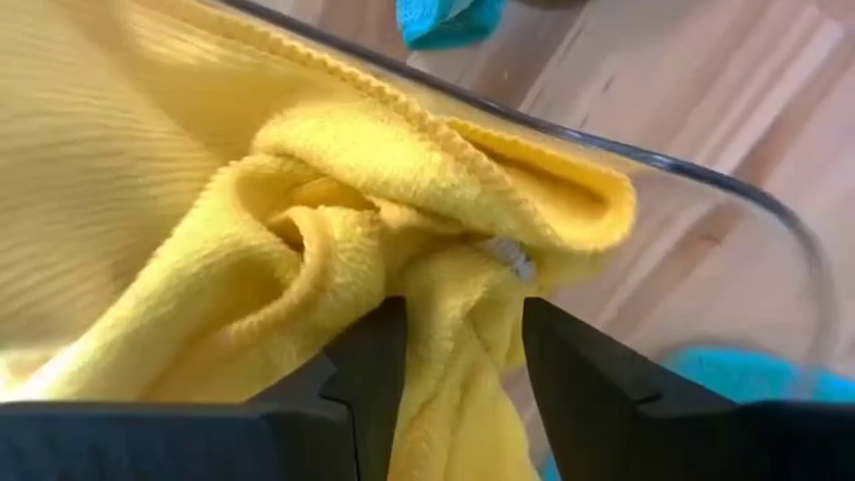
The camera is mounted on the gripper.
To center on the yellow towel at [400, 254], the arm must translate left.
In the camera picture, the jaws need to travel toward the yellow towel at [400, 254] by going up.
